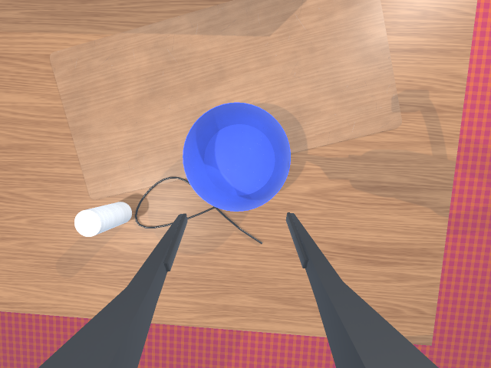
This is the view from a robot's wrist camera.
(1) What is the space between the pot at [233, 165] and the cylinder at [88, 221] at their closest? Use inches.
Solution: 6.0 in
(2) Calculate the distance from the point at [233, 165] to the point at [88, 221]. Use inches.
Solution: 9.8 in
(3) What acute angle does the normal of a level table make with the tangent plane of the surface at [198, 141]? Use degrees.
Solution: 15 degrees
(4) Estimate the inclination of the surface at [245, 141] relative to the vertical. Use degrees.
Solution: 90 degrees
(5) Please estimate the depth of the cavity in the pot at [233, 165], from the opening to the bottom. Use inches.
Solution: 2.6 in
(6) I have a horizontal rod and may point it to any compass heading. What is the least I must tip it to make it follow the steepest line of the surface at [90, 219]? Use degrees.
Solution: 0 degrees
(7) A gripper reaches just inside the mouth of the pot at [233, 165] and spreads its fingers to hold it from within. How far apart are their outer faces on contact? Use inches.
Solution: 6.4 in
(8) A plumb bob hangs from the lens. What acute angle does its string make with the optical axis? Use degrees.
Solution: 5 degrees
